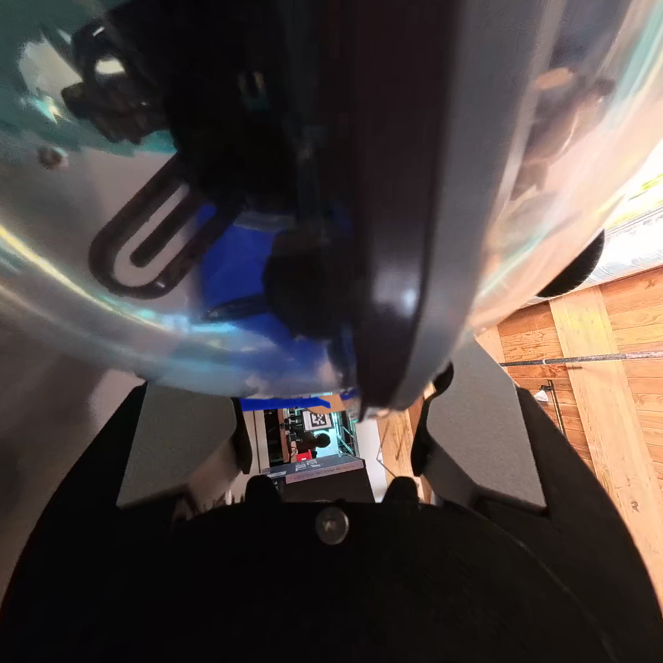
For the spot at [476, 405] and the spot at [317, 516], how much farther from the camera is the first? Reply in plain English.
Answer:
Estimated 0.03 meters.
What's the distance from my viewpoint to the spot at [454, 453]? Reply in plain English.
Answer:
Its depth is about 0.07 meters.
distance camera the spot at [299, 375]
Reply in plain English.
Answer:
0.06 meters, roughly.
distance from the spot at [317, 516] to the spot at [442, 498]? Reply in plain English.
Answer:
About 0.04 meters.
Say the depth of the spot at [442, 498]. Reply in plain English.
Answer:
That's 0.07 meters.
